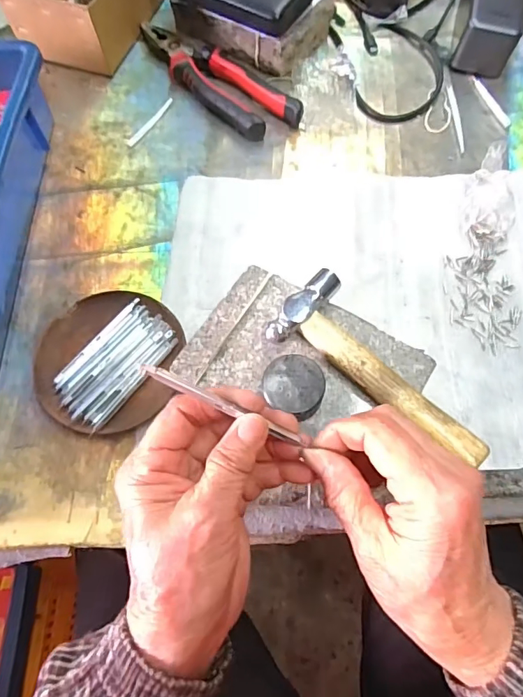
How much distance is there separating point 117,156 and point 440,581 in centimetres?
44.7

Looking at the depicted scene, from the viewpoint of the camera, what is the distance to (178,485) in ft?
0.750

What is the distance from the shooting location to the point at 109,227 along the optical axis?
0.438m

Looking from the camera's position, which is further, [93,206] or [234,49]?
[234,49]

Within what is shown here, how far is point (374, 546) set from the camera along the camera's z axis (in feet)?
0.712

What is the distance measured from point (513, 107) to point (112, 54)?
1.369ft

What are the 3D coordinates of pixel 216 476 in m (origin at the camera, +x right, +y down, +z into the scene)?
(-0.021, 0.060, 0.225)

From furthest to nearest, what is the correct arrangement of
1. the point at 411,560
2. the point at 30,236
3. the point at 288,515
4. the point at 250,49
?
the point at 250,49, the point at 30,236, the point at 288,515, the point at 411,560

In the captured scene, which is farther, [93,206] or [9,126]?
[93,206]

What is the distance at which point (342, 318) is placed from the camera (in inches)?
12.91

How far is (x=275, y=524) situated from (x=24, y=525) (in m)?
0.177

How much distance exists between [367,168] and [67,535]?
0.400 m

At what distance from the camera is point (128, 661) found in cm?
20.5

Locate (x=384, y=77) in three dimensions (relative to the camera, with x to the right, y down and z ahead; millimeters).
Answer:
(130, -288, 502)

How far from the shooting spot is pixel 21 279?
419mm

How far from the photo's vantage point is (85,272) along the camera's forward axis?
42.5 cm

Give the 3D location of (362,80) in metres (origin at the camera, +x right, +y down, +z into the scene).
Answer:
(0.106, -0.281, 0.496)

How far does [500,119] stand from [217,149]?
0.281 metres

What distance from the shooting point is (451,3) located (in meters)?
0.530

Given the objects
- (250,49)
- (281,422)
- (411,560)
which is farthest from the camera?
(250,49)

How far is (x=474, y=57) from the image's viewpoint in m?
0.484

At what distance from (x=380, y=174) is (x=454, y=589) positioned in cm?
36.2

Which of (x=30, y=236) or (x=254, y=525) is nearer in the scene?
(x=254, y=525)
